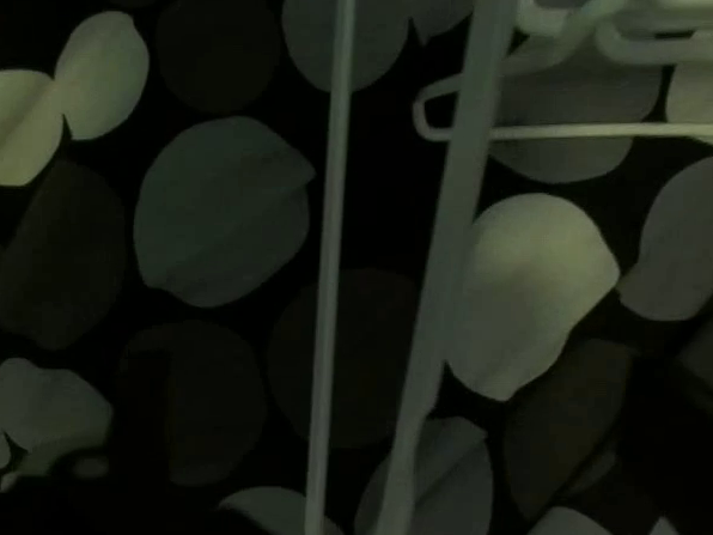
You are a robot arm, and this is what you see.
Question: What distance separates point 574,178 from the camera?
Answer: 406 millimeters.

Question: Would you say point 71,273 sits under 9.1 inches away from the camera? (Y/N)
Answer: N.

